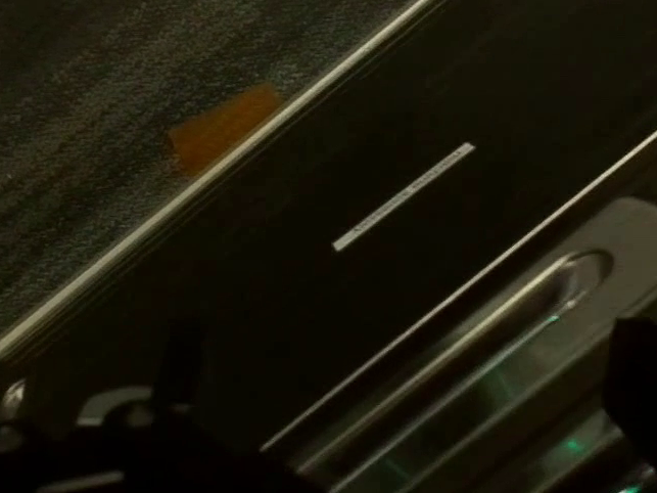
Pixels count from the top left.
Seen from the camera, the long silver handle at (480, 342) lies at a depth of 27 centimetres.
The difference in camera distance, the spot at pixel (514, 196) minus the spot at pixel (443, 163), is -7 centimetres.
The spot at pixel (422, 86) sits 52 centimetres from the camera.
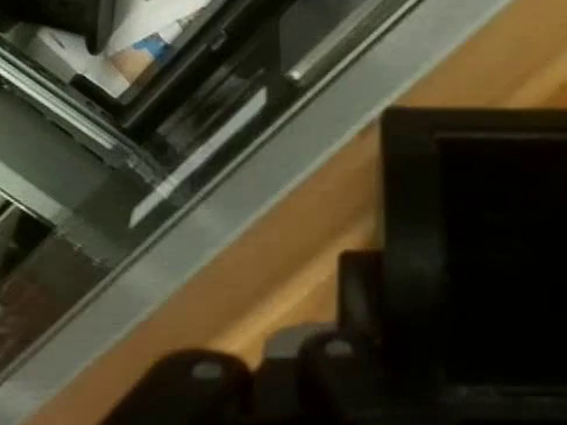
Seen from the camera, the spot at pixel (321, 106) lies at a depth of 23 centimetres.
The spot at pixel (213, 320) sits 20 centimetres from the camera.
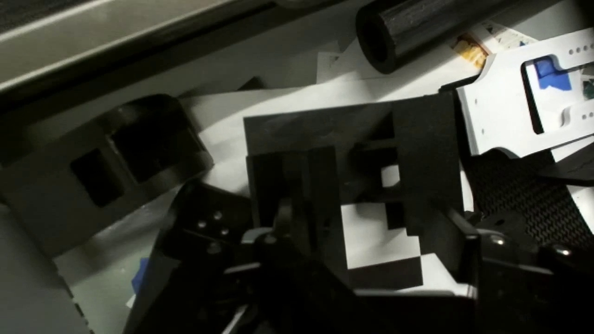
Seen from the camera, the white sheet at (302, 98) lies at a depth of 21 centimetres.
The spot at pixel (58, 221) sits 16 centimetres from the camera.
